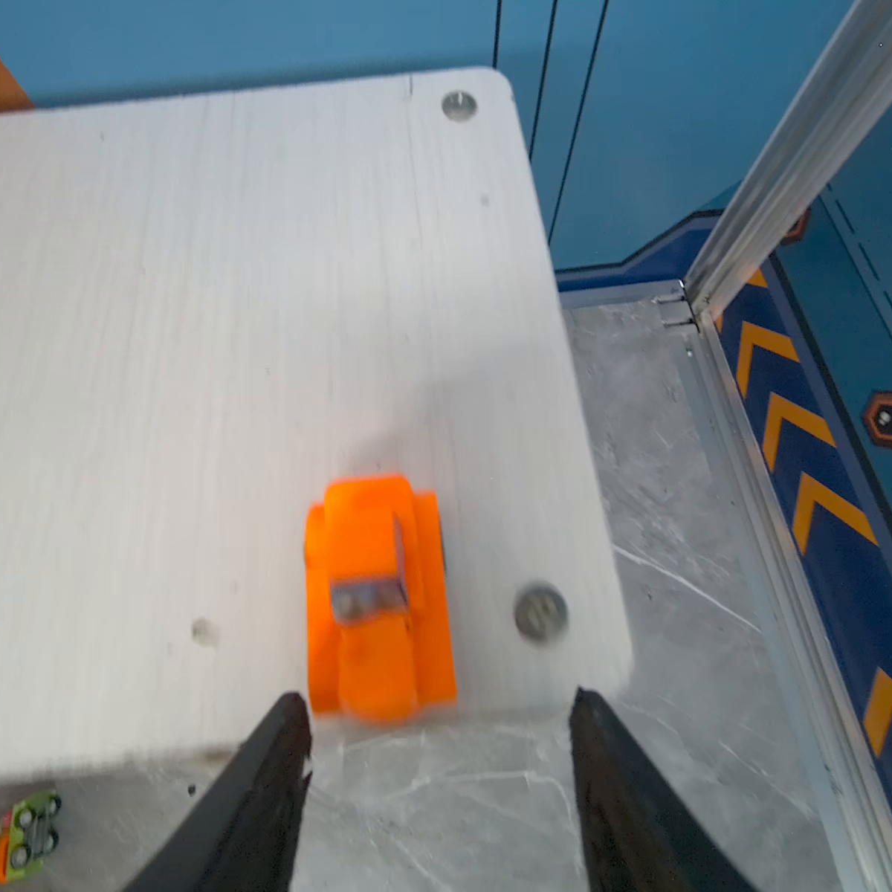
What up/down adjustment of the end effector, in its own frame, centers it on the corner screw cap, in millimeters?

up: 3 millimeters

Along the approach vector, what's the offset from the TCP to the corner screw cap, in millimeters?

22 millimeters

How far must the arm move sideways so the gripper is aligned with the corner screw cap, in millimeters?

right: 25 millimeters

